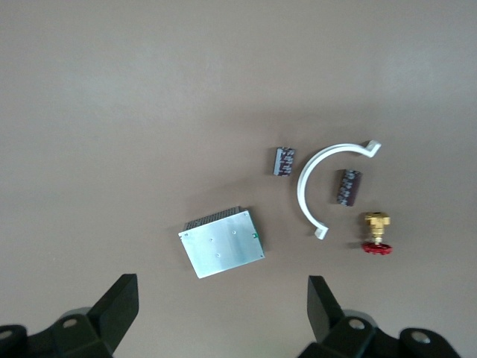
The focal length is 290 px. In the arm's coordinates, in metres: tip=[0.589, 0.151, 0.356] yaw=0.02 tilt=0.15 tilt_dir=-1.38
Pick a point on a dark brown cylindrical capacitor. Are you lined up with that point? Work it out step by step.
Dark brown cylindrical capacitor: pixel (352, 177)
Spot straight below the gripper: (229, 169)
Gap right in the image ≈ 0.213 m
Gap up in the image ≈ -0.013 m
Image right, in the arm's axes = (cos(yaw), sin(yaw)) = (cos(0.02), sin(0.02)) = (1.000, 0.020)
Image up, in the arm's axes = (-sin(yaw), cos(yaw)) = (-0.020, 1.000)
Move = gap right · image right + gap up · image up = 0.213 · (1.000, 0.020) + (-0.013) · (-0.020, 1.000) = (0.213, -0.009) m
Goal = tip + move = (0.589, 0.151) + (0.213, -0.009) = (0.802, 0.142) m
Distance to move = √(0.213² + (-0.009)²) = 0.213 m
Lined up (within 0.02 m)? 0.213 ≥ 0.02, so no
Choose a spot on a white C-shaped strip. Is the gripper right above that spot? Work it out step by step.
White C-shaped strip: pixel (368, 151)
Spot straight below the gripper: (229, 169)
Gap right in the image ≈ 0.239 m
Gap up in the image ≈ 0.031 m
Image right, in the arm's axes = (cos(yaw), sin(yaw)) = (cos(0.02), sin(0.02)) = (1.000, 0.020)
Image up, in the arm's axes = (-sin(yaw), cos(yaw)) = (-0.020, 1.000)
Move = gap right · image right + gap up · image up = 0.239 · (1.000, 0.020) + 0.031 · (-0.020, 1.000) = (0.238, 0.036) m
Goal = tip + move = (0.589, 0.151) + (0.238, 0.036) = (0.827, 0.187) m
Distance to move = √(0.238² + 0.036²) = 0.241 m
Lined up (within 0.02 m)? 0.241 ≥ 0.02, so no
